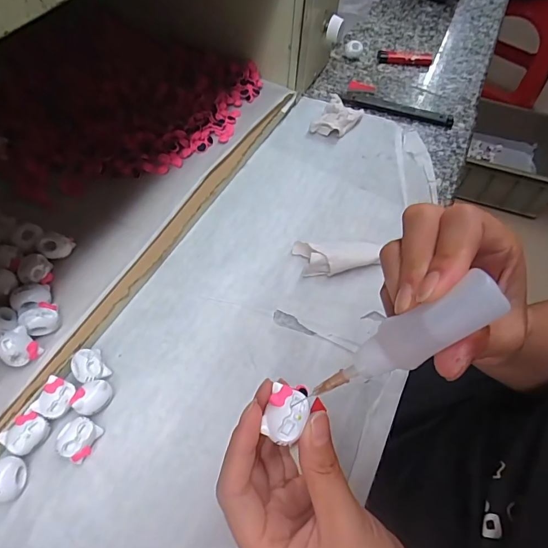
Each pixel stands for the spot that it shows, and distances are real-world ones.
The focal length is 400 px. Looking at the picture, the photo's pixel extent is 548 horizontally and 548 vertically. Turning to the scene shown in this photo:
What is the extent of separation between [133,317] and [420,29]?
26.78 inches

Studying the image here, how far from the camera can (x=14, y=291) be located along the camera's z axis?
307mm

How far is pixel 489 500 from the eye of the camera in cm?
26.2

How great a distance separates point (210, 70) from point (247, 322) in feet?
1.062

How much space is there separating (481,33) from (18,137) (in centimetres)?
76.2

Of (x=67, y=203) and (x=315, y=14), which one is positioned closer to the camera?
(x=67, y=203)

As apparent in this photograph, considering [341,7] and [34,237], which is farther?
[341,7]

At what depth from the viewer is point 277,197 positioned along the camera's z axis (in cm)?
41.1

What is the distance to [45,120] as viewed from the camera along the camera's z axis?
16.22 inches

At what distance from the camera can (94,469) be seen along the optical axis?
27.3cm

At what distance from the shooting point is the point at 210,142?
1.394ft

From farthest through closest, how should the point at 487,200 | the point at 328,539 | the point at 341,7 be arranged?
1. the point at 487,200
2. the point at 341,7
3. the point at 328,539

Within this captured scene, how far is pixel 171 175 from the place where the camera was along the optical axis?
0.399 m

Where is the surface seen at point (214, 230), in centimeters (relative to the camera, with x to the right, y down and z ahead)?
(-5.5, -4.1, 38.7)

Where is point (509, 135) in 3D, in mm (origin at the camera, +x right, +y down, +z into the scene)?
(1228, -714, 2054)

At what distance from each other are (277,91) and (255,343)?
315 mm

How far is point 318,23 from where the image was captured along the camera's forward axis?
1.639 feet

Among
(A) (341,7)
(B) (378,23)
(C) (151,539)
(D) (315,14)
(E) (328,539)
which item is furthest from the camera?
(B) (378,23)

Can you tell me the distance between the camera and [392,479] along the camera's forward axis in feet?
1.039

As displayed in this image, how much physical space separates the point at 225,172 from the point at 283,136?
0.105 metres

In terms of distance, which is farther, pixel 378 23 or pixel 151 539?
pixel 378 23

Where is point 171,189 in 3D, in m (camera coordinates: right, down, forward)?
(-0.096, -0.079, 0.386)

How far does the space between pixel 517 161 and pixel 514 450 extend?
224.0 cm
